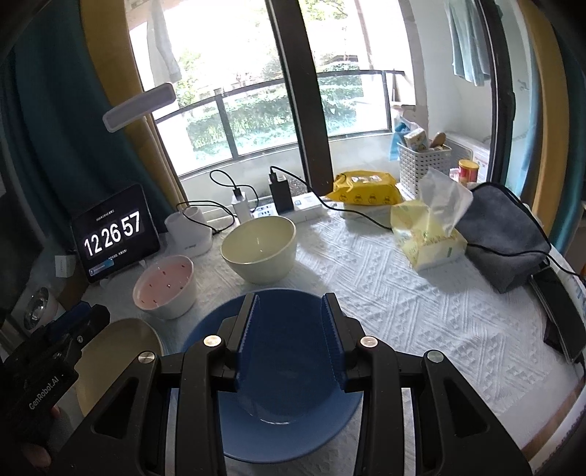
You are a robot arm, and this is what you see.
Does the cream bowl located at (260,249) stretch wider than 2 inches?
yes
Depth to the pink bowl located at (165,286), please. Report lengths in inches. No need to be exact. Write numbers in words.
fourteen inches
